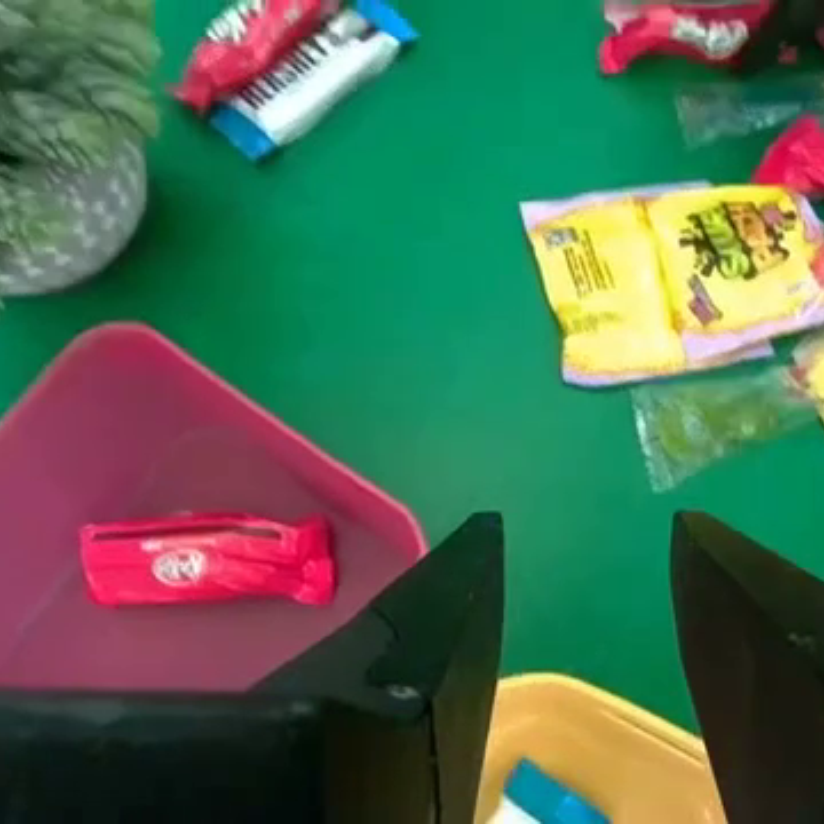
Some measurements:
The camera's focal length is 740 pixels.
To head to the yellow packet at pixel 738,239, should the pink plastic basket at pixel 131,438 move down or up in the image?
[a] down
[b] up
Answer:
b
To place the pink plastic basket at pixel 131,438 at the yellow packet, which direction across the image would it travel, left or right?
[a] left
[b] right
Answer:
b
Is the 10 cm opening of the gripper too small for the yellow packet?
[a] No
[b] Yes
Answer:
a
